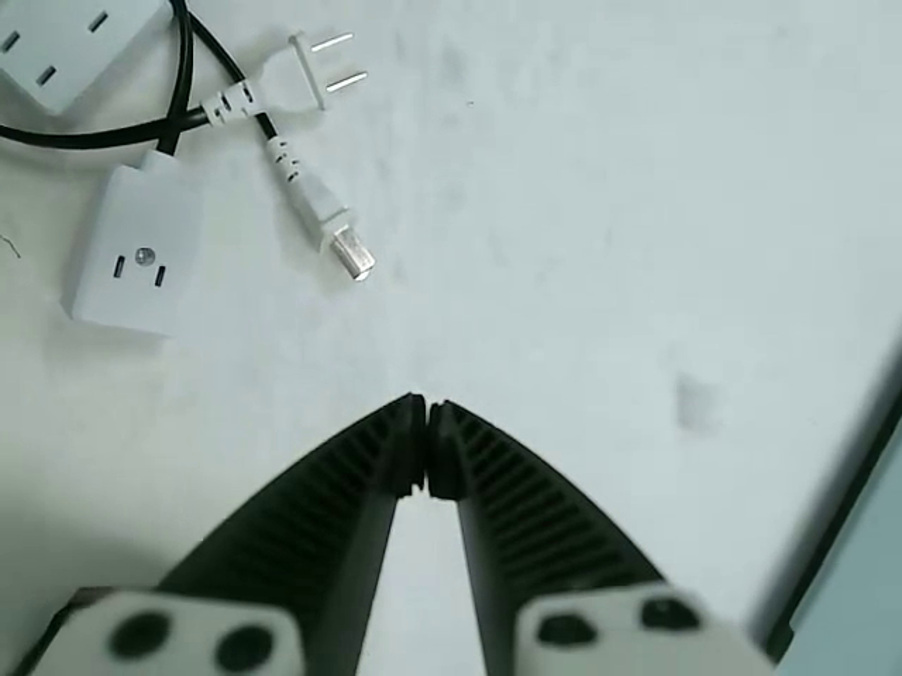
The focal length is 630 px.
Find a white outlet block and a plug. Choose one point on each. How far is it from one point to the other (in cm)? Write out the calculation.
White outlet block: pixel (61, 45), depth ~ 17.6 cm
Plug: pixel (133, 264), depth ~ 18.8 cm
Offset across the image ~ 6.1 cm
Depth offset = 18.8 - 17.6 = 1.2 cm
Straight-line distance = sqrt(offset across the image**2 + depth offset**2) = sqrt(6.1**2 + 1.2**2) = 6.2 cm
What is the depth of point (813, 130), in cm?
24.2
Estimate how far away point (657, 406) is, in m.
0.252
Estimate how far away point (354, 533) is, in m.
0.093
